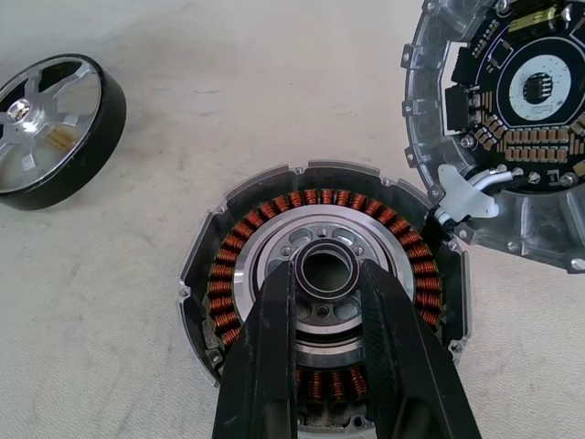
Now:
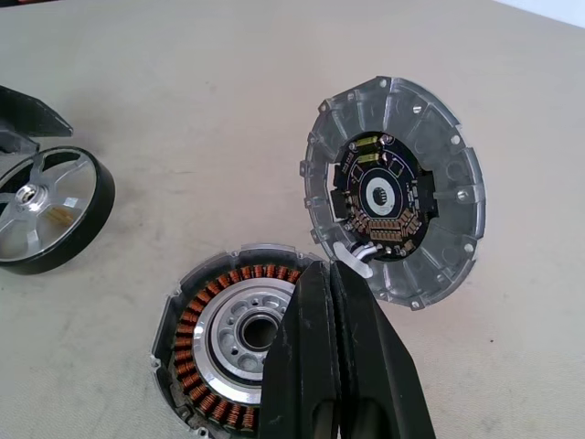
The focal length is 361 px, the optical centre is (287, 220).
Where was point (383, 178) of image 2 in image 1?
[553, 55]
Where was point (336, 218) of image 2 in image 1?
[448, 130]
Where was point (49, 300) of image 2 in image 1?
[55, 244]
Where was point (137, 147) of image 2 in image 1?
[157, 63]
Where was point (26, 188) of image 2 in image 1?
[18, 105]
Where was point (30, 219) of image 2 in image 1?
[25, 141]
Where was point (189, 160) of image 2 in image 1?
[221, 77]
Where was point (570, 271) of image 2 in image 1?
out of view
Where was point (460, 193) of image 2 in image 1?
out of view
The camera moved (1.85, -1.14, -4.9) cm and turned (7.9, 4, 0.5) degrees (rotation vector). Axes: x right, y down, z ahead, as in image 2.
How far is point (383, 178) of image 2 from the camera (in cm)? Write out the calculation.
Same point in image 1: (553, 55)
Lens distortion: small
With the camera's turn undone = (553, 55) rotated by (-7.9, -4, -0.5) degrees = (503, 116)
Disparity in x = 503 - 383 = 120 px
Pixels from centre = 503 - 287 = 216 px
Depth = (focal length * move right - pixels from centre * move ahead) / disparity = (361 * 1.85 - 216 * (-4.9)) / 120 = (667.85 - (-1058.4)) / 120 = 1726.25 / 120 = 14.4 cm
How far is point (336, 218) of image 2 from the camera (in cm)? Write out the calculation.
Same point in image 1: (448, 130)
Lens distortion: small
With the camera's turn undone = (448, 130) rotated by (-7.9, -4, -0.5) degrees = (415, 182)
Disparity in x = 415 - 336 = 79 px
Pixels from centre = 415 - 287 = 128 px
Depth = (focal length * move right - pixels from centre * move ahead) / disparity = (361 * 1.85 - 128 * (-4.9)) / 79 = (667.85 - (-627.2)) / 79 = 1295.05 / 79 = 16.4 cm
